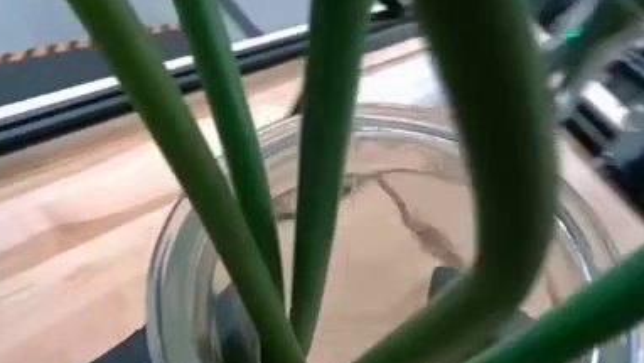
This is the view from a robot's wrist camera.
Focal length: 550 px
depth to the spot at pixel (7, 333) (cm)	34.2
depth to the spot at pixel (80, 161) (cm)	43.3
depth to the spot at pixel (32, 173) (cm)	41.1
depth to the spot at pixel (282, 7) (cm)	211.3
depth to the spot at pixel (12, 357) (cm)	33.6
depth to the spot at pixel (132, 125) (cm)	47.4
